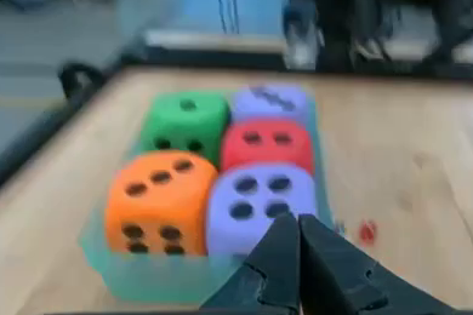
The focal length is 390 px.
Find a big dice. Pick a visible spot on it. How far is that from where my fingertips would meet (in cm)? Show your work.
Where the fingertips would meet: pixel (296, 228), depth: about 11.0 cm
Big dice: pixel (261, 141), depth: about 35.3 cm
Ahead = object depth - fingertip depth = 35.3 - 11.0 = 24.3 cm
Right of the fingertips: about -0.9 cm
Down from the fingertips: about -3.5 cm
Straight-line distance = sqrt(ahead^2 + right^2 + down^2) = sqrt(24.3^2 + (-0.9)^2 + (-3.5)^2) = 24.6 cm
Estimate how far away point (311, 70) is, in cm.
67.2
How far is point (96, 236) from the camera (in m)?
0.296
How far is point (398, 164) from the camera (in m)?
0.464
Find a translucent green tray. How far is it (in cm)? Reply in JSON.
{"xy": [144, 278], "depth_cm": 28.9}
